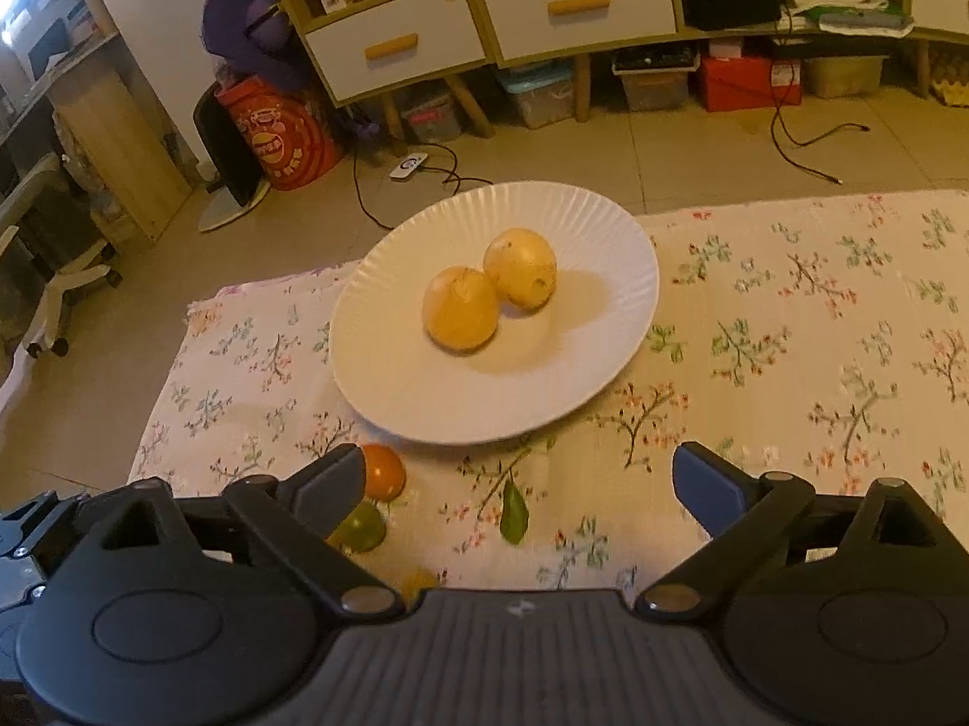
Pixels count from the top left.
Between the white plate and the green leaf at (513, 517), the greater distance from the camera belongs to the white plate.
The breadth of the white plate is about 207 mm.
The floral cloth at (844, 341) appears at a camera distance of 262 mm.
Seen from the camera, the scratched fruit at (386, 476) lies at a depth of 276 mm.
